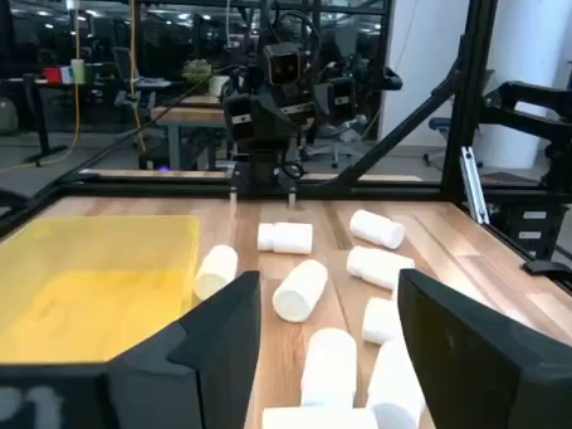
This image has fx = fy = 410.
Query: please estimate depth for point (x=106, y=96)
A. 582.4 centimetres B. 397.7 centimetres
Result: B.
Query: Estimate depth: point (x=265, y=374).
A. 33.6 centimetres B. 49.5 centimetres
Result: A.
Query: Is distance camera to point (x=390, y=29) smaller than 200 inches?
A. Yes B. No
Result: A.
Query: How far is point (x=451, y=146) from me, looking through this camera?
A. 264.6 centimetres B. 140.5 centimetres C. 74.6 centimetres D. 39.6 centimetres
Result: C.
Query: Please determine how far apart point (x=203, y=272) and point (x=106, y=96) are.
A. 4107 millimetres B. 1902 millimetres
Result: A.
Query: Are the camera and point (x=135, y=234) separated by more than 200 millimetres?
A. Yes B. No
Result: A.
